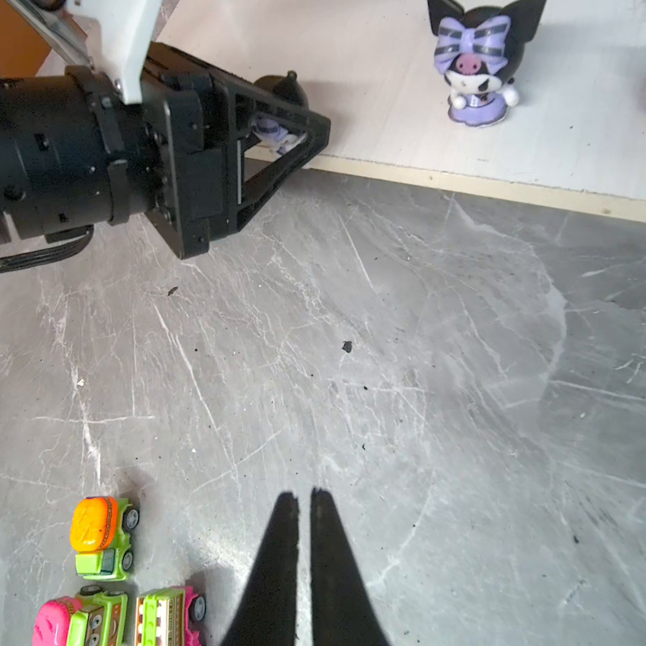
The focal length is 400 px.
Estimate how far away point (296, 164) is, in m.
0.22
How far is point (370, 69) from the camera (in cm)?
26.1
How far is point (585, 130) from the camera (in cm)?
19.3
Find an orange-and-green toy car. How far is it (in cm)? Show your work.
Location: (104, 520)
Edge pixels: (70, 534), (130, 542)
Size in pixels = √((130 - 70)² + (542 - 534)²) = 61 px
True size ≈ 3.9 cm
Depth = focal length × true size / size in pixels = 400 × 3.9 / 61 = 25.6 cm
